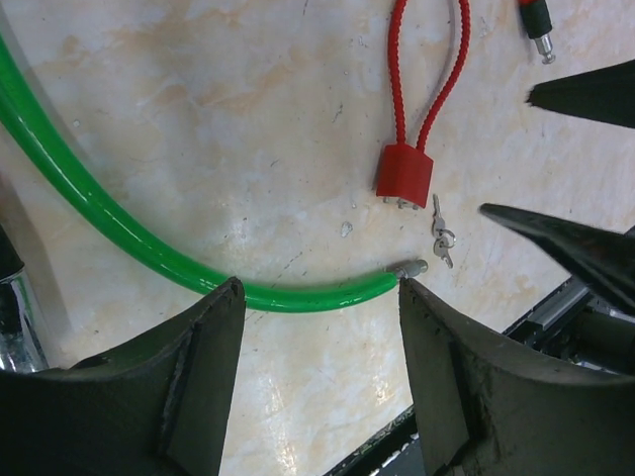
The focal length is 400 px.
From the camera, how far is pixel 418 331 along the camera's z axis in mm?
119

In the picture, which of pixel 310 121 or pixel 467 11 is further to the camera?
pixel 467 11

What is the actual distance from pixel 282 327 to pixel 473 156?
18.8 centimetres

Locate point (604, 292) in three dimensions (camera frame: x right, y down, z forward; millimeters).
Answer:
(126, 24, 171)

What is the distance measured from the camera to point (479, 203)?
0.31m

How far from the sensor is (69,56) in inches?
5.35

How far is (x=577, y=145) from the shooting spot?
394 mm

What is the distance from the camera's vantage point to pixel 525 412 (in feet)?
0.18

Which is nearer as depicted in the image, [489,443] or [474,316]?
[489,443]

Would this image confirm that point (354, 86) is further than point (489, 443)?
Yes

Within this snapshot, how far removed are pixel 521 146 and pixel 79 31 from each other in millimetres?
318

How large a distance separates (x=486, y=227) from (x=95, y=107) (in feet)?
0.94

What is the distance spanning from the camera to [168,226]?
0.554ft

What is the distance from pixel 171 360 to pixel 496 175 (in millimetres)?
302

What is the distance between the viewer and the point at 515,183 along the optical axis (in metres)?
0.33

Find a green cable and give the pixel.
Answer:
(145, 239)

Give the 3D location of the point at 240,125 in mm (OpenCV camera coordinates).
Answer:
(-35, -51, 178)

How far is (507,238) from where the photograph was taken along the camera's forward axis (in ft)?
1.13
